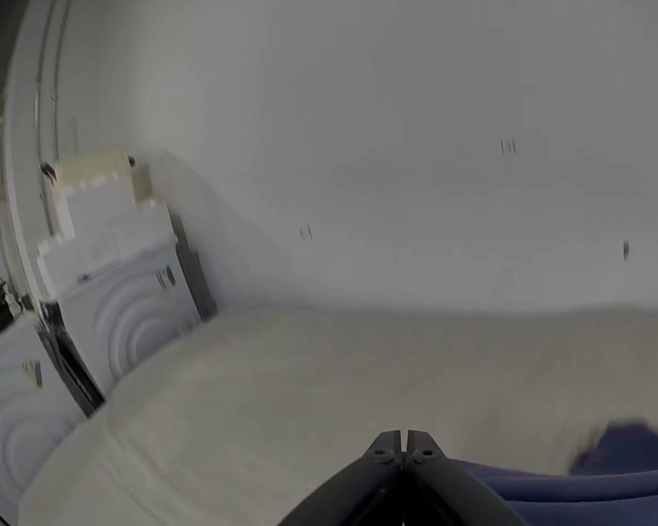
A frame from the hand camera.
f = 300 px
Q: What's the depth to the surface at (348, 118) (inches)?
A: around 32.8 in
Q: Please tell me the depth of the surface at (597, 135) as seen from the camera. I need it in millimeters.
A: around 510 mm
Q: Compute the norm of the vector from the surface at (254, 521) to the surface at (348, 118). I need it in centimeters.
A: around 95.1 cm
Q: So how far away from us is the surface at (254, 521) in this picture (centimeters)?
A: around 33.5 cm
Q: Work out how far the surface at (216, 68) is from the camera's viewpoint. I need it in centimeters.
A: around 100.1 cm
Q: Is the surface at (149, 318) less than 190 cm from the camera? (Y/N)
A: Y
